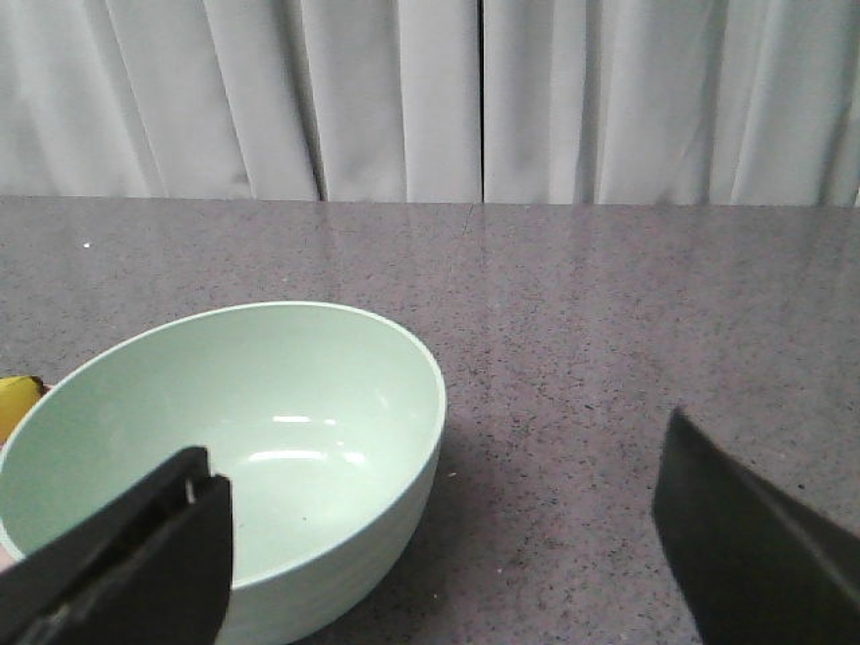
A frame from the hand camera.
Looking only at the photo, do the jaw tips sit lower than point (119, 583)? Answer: no
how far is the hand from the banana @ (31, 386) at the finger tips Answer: approximately 41.0 centimetres
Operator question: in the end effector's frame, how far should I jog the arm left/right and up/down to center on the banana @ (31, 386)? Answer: left 26.1 centimetres, down 13.0 centimetres
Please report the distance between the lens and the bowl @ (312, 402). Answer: approximately 40.6 centimetres
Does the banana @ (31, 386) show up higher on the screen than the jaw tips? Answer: yes
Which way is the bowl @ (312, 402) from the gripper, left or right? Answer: left
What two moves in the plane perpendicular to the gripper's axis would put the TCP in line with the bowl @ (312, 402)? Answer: left 7.4 centimetres, down 12.7 centimetres
